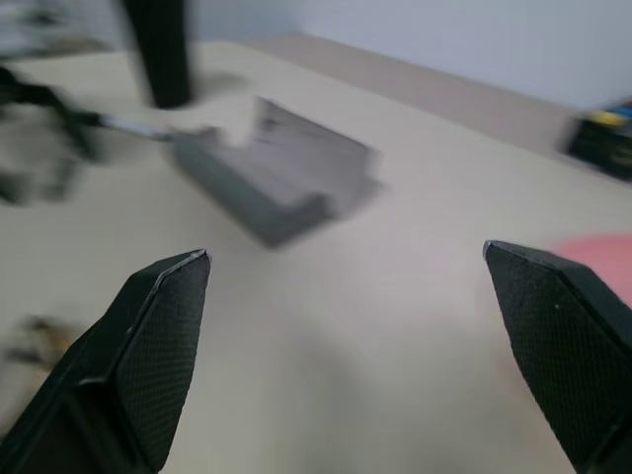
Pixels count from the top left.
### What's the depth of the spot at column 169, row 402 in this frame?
roughly 7.2 centimetres

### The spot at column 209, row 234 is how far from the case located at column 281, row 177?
roughly 9.1 centimetres

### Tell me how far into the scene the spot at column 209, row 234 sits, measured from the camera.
roughly 27.9 centimetres

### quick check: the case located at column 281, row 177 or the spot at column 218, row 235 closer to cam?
the spot at column 218, row 235

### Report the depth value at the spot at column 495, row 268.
roughly 9.6 centimetres

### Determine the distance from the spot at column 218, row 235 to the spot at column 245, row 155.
roughly 11.5 centimetres

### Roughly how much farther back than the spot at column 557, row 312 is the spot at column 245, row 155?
roughly 29.6 centimetres

